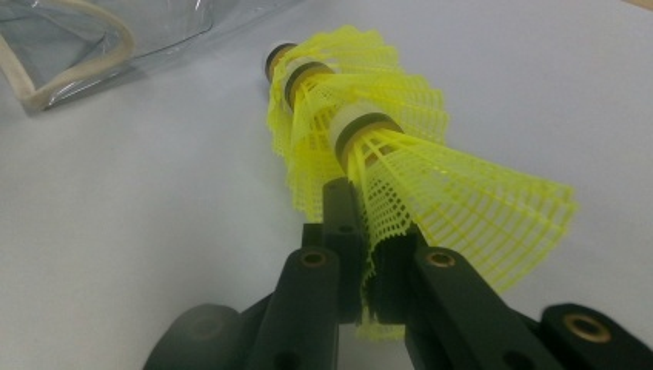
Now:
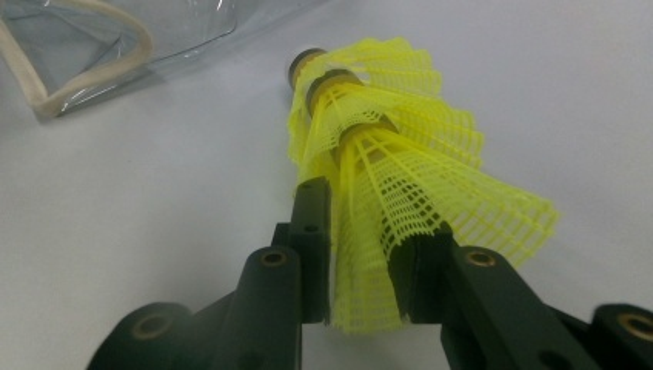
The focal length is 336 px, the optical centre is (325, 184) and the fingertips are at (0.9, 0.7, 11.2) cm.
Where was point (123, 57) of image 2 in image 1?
[107, 54]
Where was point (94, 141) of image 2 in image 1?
[80, 131]
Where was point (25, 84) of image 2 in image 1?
[13, 79]
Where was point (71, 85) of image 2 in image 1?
[58, 79]
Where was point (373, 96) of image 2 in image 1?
[346, 85]
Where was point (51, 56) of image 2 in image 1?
[39, 54]
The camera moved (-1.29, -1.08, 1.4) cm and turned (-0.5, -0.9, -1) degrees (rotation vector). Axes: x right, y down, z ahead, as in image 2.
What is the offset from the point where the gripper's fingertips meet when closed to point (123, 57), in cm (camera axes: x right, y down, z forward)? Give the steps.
Match in image 1: (107, 54)
Lens distortion: small
Without the rotation = (107, 54) rotated by (0.5, 0.9, 1) degrees = (116, 48)
Disparity in y = 48 - 57 = -9 px, too small to triangulate
Depth by eye ~ 18.7 cm
Right of the camera ~ -11.4 cm
Down from the camera ~ -7.1 cm
From the fingertips = (right, down, depth) - fingertips = (-11.4, -7.1, 18.7) - (0.9, 0.7, 11.2) = (-12.3, -7.8, 7.5) cm
Is that point where the fingertips would close? no
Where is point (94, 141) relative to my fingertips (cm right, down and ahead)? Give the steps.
Match in image 1: (80, 131)
Lens distortion: small
Without the rotation = (80, 131) rotated by (0.5, 0.9, 1) degrees = (89, 124)
Disparity in y = 124 - 141 = -17 px
Pixels from centre = 124 - 184 = -60 px
Depth = (focal length * move down - pixels from centre * move ahead) / disparity = (336 * (-1.08) - (-60) * 1.4) / (-17) = (-362.88 - (-84)) / (-17) = -278.88 / (-17) = 16.4 cm
Right of the camera = (x - centre x) * depth / focal length = (94 - 325) * 16.4 / 336 = -11.3 cm
Down from the camera = (y - centre y) * depth / focal length = (141 - 184) * 16.4 / 336 = -2.1 cm
From the fingertips = (right, down, depth) - fingertips = (-11.3, -2.1, 16.4) - (0.9, 0.7, 11.2) = (-12.2, -2.8, 5.2) cm
Is that point where the fingertips would close? no
